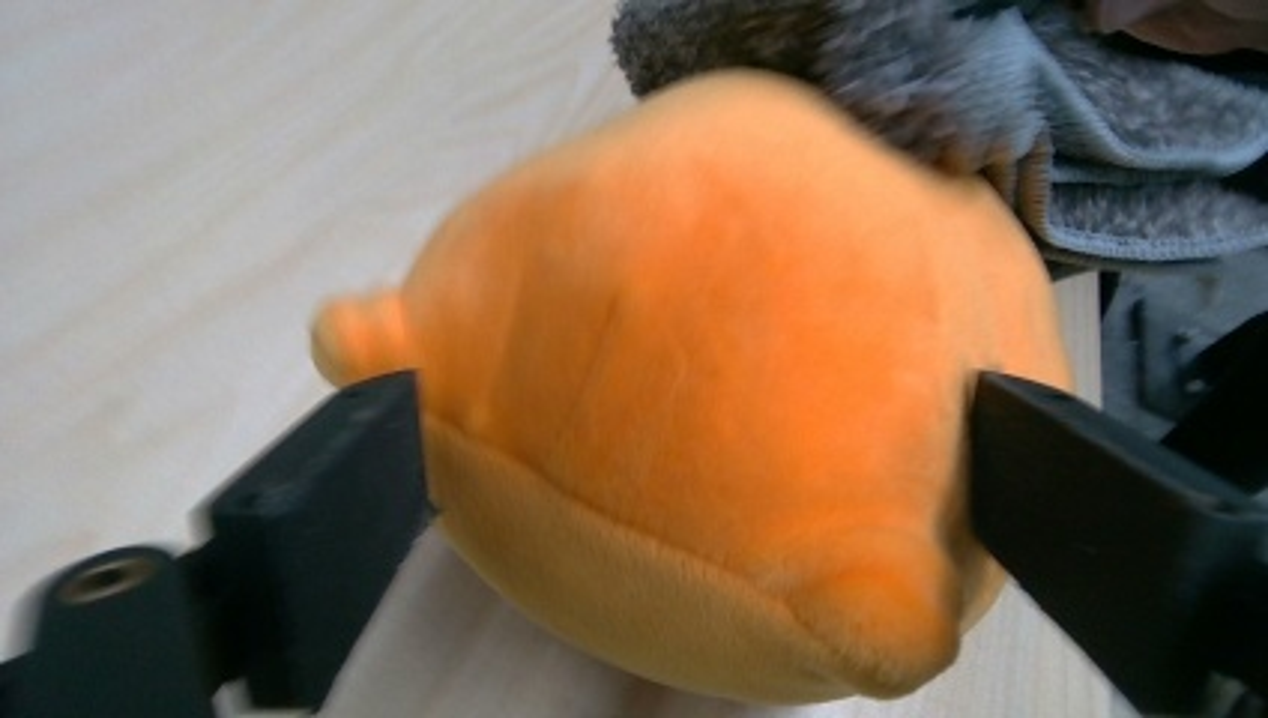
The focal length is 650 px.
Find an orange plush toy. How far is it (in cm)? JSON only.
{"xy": [701, 318], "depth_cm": 9.2}
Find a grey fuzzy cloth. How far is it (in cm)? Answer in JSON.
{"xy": [1009, 115], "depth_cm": 11.0}
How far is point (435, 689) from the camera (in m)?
0.14
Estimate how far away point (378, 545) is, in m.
0.08
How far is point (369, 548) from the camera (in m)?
0.08
